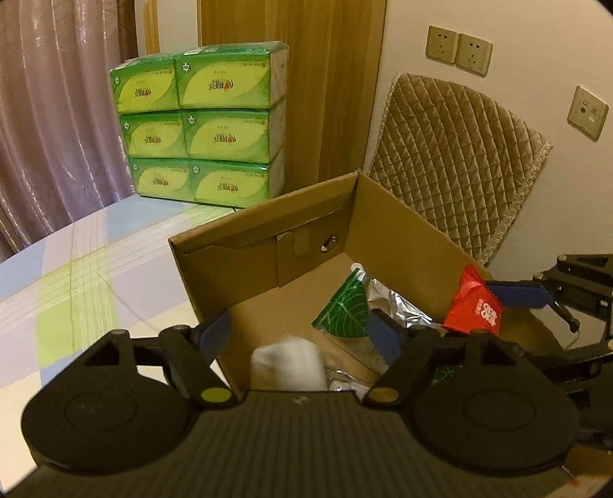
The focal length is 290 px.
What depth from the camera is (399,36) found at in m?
0.572

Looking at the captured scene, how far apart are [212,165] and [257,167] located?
7.1 cm

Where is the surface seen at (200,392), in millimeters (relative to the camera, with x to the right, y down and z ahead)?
(-25, 36, 61)

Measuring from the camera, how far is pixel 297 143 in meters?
0.667

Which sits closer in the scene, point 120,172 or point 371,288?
point 371,288

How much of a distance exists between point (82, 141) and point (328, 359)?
4.295 feet

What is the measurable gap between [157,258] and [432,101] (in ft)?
2.125

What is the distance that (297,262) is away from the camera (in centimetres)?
33.6

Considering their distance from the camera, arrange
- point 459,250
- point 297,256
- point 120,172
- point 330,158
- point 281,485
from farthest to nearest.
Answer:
point 120,172 > point 330,158 > point 297,256 > point 459,250 > point 281,485

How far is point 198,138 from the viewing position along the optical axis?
37.4 centimetres

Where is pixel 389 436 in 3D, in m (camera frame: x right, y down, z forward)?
(0.018, 0.038, 0.046)

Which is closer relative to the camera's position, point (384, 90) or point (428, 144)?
point (428, 144)

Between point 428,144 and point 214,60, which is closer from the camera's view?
point 214,60

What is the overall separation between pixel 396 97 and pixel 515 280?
57.1 centimetres

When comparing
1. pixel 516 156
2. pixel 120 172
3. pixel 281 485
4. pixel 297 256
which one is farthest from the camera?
pixel 120 172

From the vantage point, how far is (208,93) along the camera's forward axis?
325 mm

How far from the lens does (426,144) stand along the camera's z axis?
0.614 meters

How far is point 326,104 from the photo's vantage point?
647 millimetres

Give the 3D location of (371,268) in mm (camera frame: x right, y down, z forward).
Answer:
(89, 30, 354)

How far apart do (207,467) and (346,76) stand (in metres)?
0.760

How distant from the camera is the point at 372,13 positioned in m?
0.532

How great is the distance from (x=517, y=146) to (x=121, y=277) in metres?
0.730

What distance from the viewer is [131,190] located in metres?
1.235
